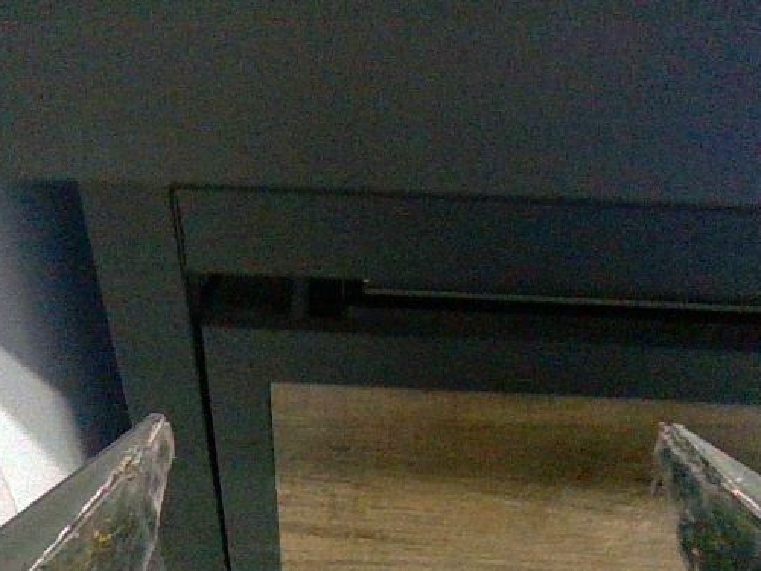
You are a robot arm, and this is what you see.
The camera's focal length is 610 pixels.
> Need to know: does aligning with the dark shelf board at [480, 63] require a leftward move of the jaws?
no
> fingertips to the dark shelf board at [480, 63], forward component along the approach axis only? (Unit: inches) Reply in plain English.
Counting only the direction the gripper points, the dark shelf board at [480, 63] is ahead of the jaw tips by 3.6 in.
